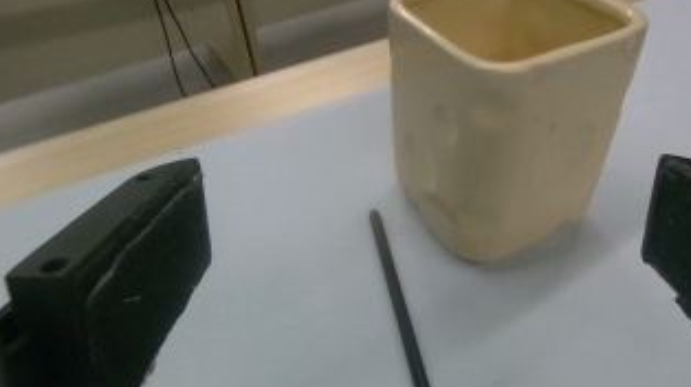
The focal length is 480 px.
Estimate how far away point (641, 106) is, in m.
0.316
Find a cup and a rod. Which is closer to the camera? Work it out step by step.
Cup: at (516, 45), depth ≈ 24.3 cm
Rod: at (406, 328), depth ≈ 20.0 cm
Depths: 20.0 < 24.3
Answer: rod
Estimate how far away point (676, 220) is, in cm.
8.3
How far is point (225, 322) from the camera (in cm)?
20.7
